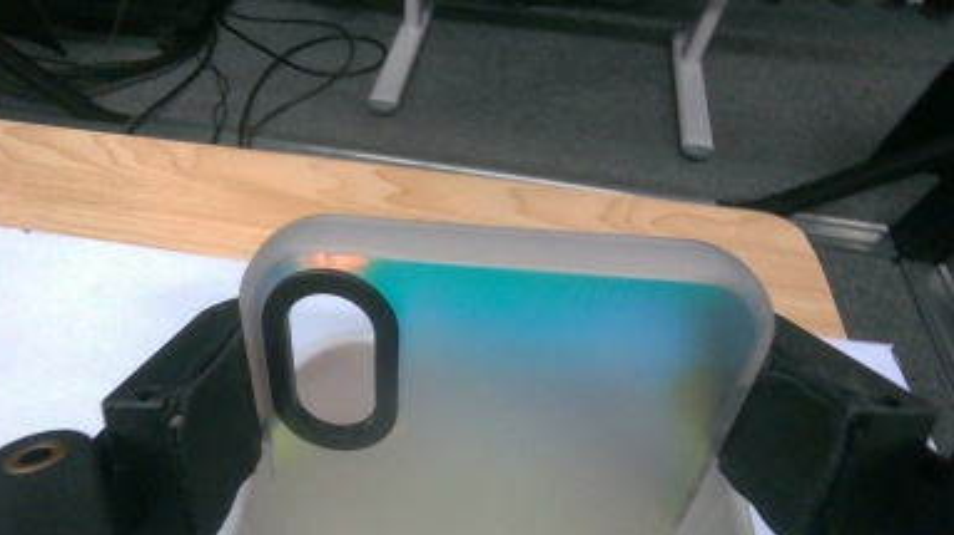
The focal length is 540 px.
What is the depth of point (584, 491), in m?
0.08
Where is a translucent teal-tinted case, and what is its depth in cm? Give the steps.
Pixel: (564, 347)
Endpoints: (257, 404), (724, 434)
Apparent size = √((724 − 257)² + (434 − 404)²) = 468 px
Physical size ≈ 6.8 cm
Distance from the camera = focal length × physical size ÷ apparent size = 540 × 6.8 ÷ 468 = 7.8 cm
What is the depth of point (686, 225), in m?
0.30
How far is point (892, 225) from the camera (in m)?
1.13
